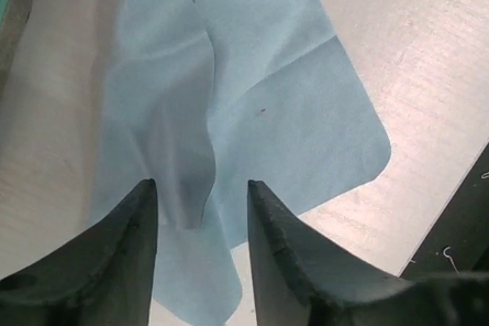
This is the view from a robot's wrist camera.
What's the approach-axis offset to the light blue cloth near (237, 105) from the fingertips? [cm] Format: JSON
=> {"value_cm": 3.2}
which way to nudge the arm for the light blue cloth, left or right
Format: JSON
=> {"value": "right"}
